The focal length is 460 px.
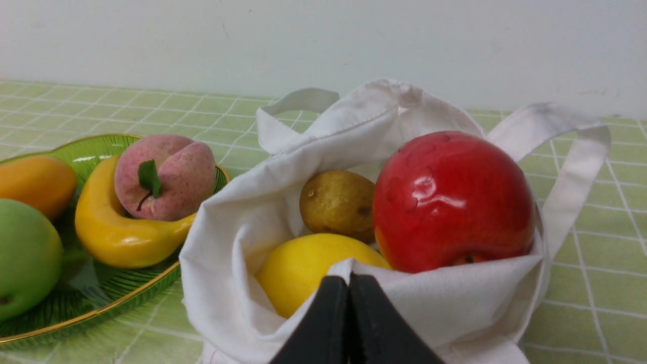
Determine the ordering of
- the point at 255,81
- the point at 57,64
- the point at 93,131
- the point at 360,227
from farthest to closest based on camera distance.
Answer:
the point at 57,64 → the point at 255,81 → the point at 93,131 → the point at 360,227

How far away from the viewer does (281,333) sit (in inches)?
7.32

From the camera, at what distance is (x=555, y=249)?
341 millimetres

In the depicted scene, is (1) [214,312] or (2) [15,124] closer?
(1) [214,312]

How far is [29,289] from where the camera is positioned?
0.983 feet

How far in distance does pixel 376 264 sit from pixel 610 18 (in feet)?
1.31

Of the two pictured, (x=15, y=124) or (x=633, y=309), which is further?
(x=15, y=124)

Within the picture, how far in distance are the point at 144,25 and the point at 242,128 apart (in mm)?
210

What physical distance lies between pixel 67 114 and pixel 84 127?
0.06 m

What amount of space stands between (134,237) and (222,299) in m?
0.12

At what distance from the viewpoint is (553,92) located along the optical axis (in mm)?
534

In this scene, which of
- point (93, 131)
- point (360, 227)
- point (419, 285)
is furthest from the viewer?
point (93, 131)

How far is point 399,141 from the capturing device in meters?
0.34

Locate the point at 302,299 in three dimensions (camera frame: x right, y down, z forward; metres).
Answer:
(-0.017, 0.061, 0.256)

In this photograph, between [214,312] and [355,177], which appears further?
[355,177]

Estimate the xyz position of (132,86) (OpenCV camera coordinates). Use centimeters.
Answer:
(-29.4, -15.3, 67.5)

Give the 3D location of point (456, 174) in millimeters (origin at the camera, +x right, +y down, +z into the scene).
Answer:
(57, -8, 212)

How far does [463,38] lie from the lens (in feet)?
1.72

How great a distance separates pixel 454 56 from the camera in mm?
537

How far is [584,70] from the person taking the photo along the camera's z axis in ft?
1.68

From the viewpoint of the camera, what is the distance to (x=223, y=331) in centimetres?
21.1

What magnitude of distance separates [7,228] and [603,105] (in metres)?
0.58

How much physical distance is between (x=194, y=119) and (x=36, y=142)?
183 millimetres
